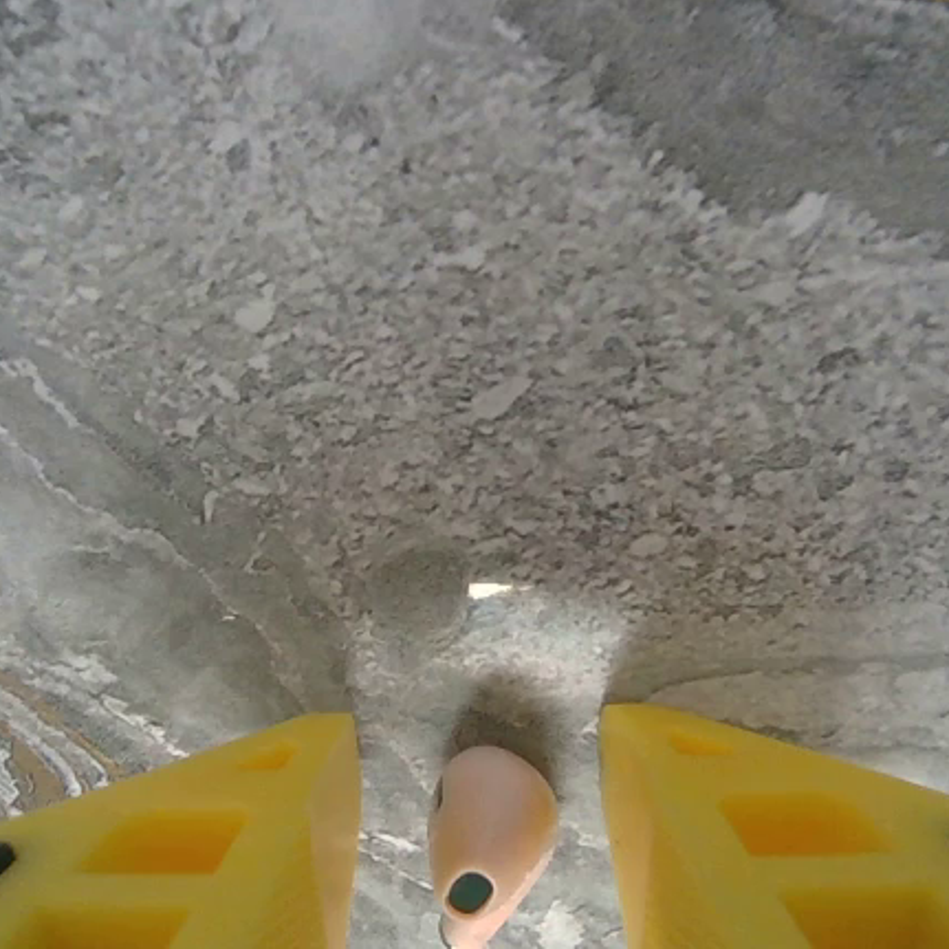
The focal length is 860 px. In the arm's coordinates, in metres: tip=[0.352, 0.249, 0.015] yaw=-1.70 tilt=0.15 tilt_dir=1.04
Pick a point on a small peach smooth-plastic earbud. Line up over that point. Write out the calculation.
Small peach smooth-plastic earbud: at (496, 806)
Going straight down, the gripper lands at: (481, 747)
Error right in the image ≈ 0.003 m
Error up in the image ≈ -0.002 m
Image right, in the arm's axes = (cos(yaw), sin(yaw)) = (cos(-1.70), sin(-1.70)) = (-0.129, -0.992)
Image up, in the arm's axes = (-sin(yaw), cos(yaw)) = (0.992, -0.129)
Move = error right × image right + error up × image up = 0.003 × (-0.129, -0.992) + (-0.002) × (0.992, -0.129) = (-0.002, -0.003) m
Target = tip + move = (0.352, 0.249) + (-0.002, -0.003) = (0.350, 0.246) m
Length of the move = √((-0.002)² + (-0.003)²) = 0.004 m
Already lined up (within 0.02 m)? 0.004 < 0.02, so yes
